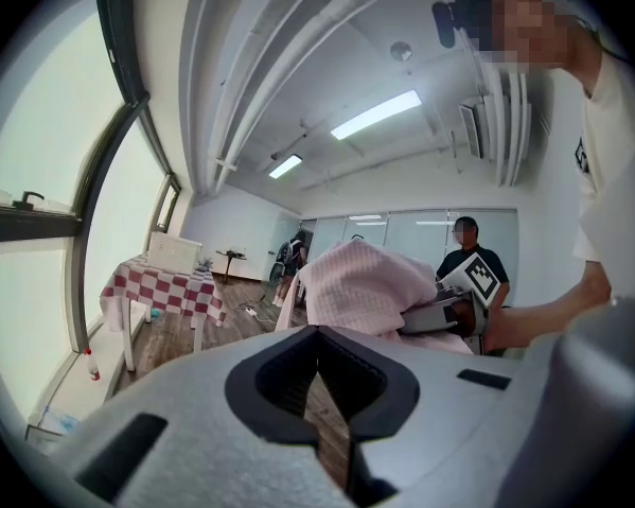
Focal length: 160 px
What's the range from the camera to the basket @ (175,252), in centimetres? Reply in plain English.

The depth of the basket @ (175,252) is 81.2 cm.

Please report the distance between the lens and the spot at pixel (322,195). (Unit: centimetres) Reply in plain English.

The spot at pixel (322,195) lies at roughly 457.0 cm from the camera.

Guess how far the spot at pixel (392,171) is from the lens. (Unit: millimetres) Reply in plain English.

The estimated depth of the spot at pixel (392,171) from the camera is 2976 mm.

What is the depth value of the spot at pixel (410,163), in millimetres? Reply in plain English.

The spot at pixel (410,163) has a depth from the camera of 2678 mm.

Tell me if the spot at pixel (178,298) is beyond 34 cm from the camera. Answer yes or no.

Yes

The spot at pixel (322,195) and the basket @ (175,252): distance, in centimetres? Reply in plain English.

The actual distance between the spot at pixel (322,195) and the basket @ (175,252) is close to 427.2 cm.

